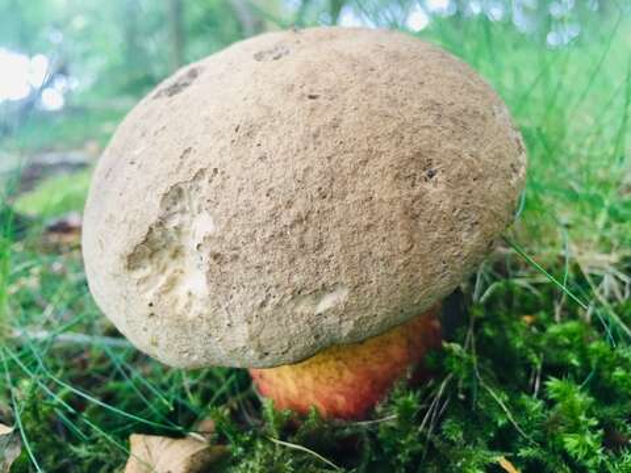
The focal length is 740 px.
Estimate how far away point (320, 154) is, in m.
0.204
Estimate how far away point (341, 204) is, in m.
0.200
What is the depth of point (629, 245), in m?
0.295
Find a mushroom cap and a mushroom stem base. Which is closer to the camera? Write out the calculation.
Mushroom cap: pixel (296, 197), depth ≈ 20.1 cm
Mushroom stem base: pixel (352, 371), depth ≈ 24.3 cm
Comparison: 20.1 < 24.3
Closer to the camera: mushroom cap
